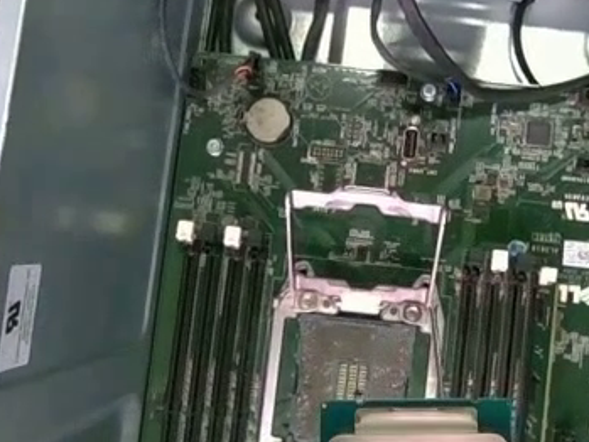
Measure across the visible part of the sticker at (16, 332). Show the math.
True size ≈ 3.0 cm
Edge pixels: (11, 370), (27, 265)
Size in the image = sqrt((27 - 11)^2 + (370 - 265)^2) = 106 px
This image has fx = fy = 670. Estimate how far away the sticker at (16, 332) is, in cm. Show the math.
Distance from the camera = focal length * true size / size in the image = 670 * 3.0 / 106 = 19.0 cm
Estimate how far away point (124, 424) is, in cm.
28.7
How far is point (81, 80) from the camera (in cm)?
21.4
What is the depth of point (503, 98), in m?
0.29
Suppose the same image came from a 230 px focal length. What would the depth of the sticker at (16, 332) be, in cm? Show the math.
Distance from the camera = focal length * true size / size in the image = 230 * 3.0 / 106 = 6.5 cm
